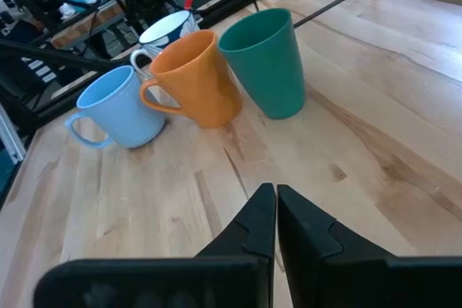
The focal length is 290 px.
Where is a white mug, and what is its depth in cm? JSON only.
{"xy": [177, 24], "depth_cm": 38.8}
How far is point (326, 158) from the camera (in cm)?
28.0
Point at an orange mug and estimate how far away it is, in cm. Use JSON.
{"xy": [189, 67], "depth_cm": 31.1}
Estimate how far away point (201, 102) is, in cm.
34.6
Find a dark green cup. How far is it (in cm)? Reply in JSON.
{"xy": [256, 46], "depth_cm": 26.5}
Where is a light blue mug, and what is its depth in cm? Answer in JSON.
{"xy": [109, 103], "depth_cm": 35.8}
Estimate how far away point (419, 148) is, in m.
0.25
